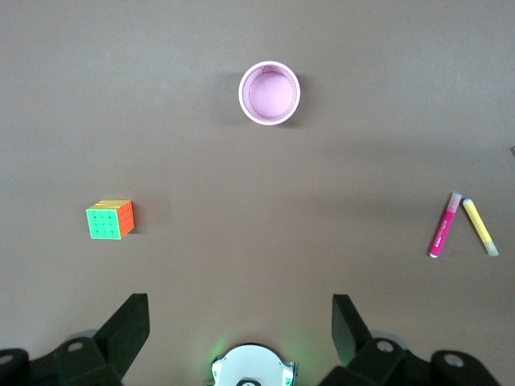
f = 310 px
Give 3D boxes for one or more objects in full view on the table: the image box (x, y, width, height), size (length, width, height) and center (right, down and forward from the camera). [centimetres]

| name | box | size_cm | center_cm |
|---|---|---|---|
| pink round bowl | [239, 61, 61, 64] | [9.2, 9.0, 7.9] | [2.1, -16.0, 50.9] |
| rubik's cube | [86, 199, 48, 41] | [6.9, 6.4, 5.8] | [-27.8, 4.6, 60.3] |

